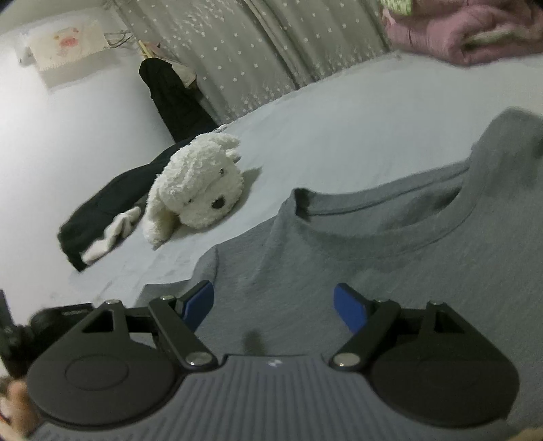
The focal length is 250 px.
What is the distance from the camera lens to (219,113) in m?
2.14

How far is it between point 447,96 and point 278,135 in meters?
0.36

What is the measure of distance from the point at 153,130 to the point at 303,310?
2.20 metres

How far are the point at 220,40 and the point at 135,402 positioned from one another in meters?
2.31

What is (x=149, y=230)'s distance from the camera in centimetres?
39.6

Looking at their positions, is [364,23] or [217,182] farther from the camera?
[364,23]

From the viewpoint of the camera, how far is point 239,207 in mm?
349

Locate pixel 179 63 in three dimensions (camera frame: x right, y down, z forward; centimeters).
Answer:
(-88.0, -146.9, 181.2)

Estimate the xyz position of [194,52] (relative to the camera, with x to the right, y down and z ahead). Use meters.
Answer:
(-0.715, -1.527, 1.753)

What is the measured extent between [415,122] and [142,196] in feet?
2.50

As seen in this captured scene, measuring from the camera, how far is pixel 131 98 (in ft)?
5.61

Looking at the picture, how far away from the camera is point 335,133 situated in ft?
1.23

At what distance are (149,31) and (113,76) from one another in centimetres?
58.7

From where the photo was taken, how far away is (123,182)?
693 mm

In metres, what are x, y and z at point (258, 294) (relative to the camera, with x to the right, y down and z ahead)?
(-0.013, 0.056, 0.191)

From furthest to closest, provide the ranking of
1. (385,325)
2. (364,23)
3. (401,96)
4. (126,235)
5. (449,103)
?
(364,23)
(126,235)
(401,96)
(449,103)
(385,325)

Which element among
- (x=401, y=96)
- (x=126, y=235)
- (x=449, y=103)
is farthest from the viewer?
(x=126, y=235)

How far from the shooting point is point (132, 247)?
0.50 metres

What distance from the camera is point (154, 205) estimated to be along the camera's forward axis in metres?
0.36

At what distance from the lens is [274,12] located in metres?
1.42

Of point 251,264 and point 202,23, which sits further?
point 202,23

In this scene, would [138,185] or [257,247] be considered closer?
[257,247]

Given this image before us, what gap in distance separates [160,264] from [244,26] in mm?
2050
